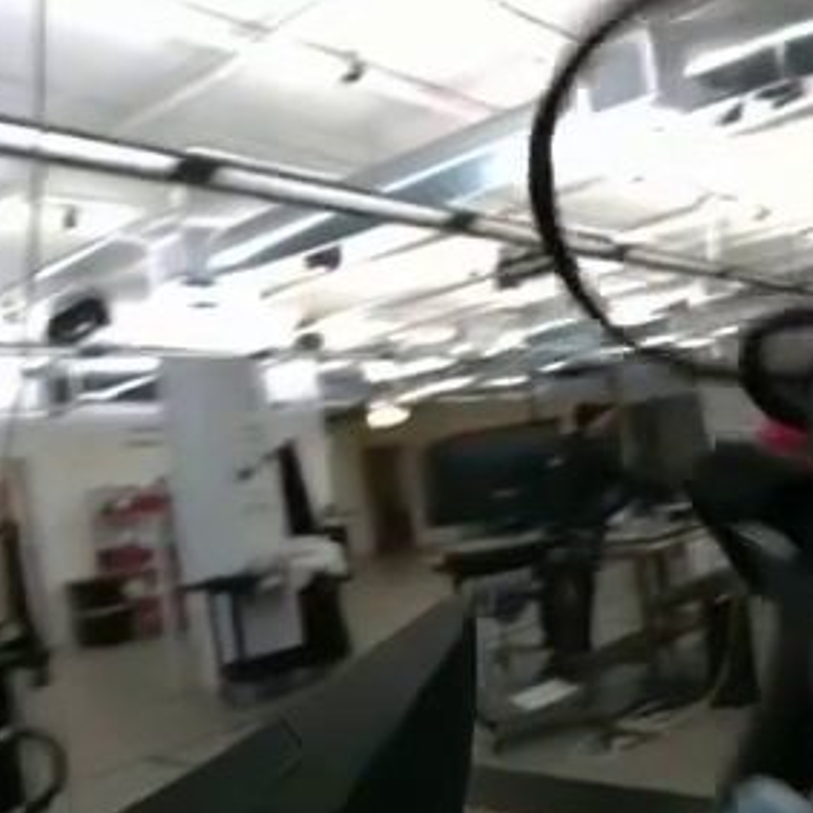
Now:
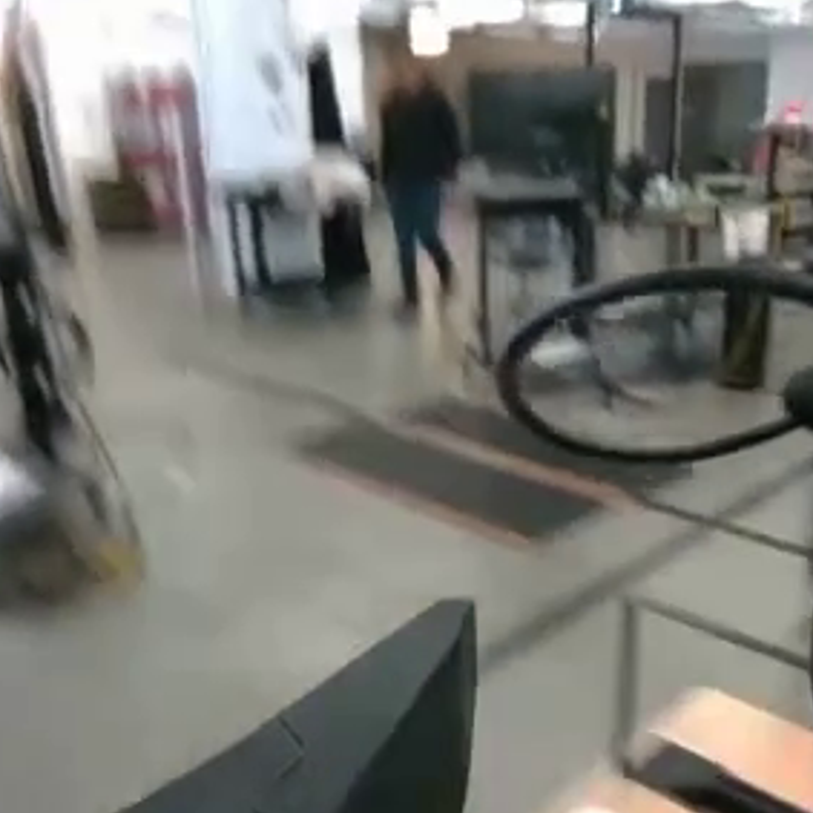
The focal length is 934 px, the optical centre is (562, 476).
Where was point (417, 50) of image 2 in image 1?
[376, 423]
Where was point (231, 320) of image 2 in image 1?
[212, 711]
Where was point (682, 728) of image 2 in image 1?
out of view
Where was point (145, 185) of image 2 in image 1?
[125, 592]
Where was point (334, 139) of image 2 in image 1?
[305, 518]
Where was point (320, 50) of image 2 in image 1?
[288, 437]
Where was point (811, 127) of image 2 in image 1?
[751, 446]
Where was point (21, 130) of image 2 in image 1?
[4, 558]
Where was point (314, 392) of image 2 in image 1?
hidden
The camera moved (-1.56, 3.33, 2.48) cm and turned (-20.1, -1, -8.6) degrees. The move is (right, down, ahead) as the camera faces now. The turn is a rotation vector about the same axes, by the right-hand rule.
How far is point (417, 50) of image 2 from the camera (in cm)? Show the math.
Same point in image 1: (376, 423)
Lens distortion: small
Corrected for the turn = (376, 423) rotated by (20.1, 1, 8.6) degrees = (414, 45)
Parallax in y = 45 - 50 = -5 px, too small to triangulate
Depth by eye ≈ 505.0 cm
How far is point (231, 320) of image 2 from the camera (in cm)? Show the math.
Same point in image 1: (212, 711)
Lens distortion: small
Corrected for the turn = (212, 711) rotated by (20.1, 1, 8.6) degrees = (230, 327)
Parallax in y = 327 - 320 = 7 px, too small to triangulate
Depth by eye ≈ 562.0 cm
